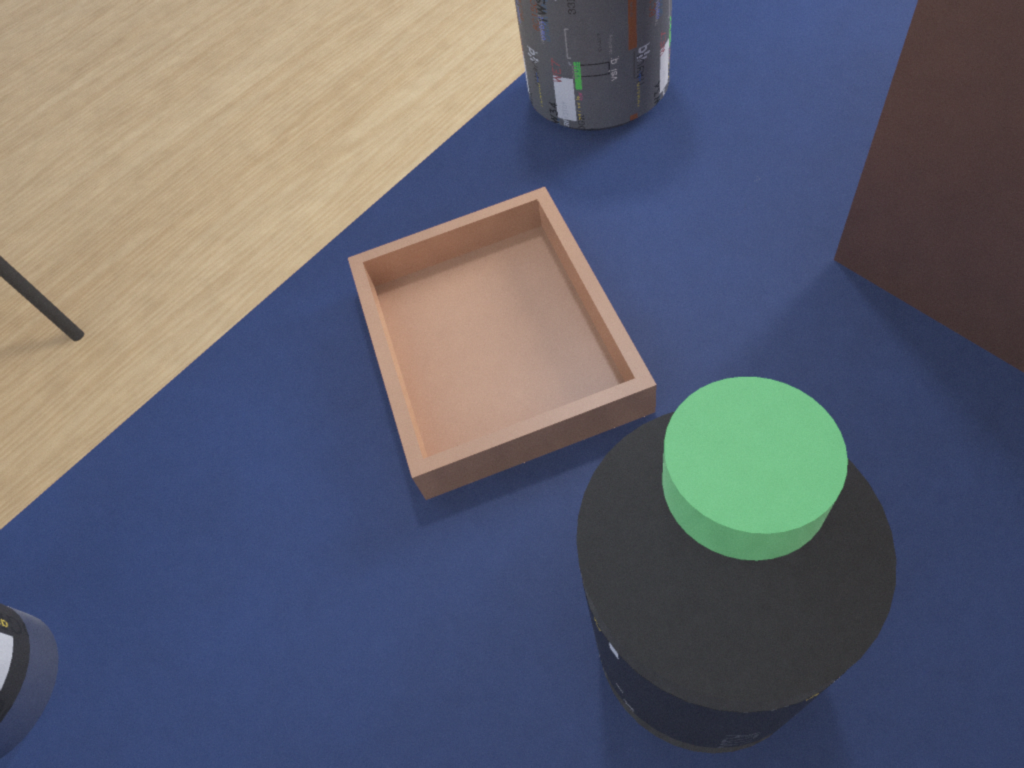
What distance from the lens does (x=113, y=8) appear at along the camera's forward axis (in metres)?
2.327

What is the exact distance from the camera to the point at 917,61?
227 mm

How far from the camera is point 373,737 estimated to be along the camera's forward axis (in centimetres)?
23.5

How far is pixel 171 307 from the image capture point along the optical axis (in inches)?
61.15

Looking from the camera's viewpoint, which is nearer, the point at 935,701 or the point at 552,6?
the point at 935,701

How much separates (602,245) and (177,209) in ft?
5.473

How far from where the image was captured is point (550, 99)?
14.45 inches

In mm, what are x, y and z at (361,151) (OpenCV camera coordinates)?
(-364, -562, 1741)

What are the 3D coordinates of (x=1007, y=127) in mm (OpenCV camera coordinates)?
(150, -78, 218)

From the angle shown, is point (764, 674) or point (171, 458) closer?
point (764, 674)

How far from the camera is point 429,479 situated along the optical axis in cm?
26.7

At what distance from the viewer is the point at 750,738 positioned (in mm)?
193

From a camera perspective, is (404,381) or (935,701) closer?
(935,701)

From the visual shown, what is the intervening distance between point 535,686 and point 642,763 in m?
0.040

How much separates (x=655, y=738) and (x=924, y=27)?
0.763 feet

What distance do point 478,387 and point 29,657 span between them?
18.8cm

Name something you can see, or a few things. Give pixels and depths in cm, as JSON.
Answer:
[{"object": "bottle", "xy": [732, 564], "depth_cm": 13.0}]

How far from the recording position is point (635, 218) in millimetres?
341
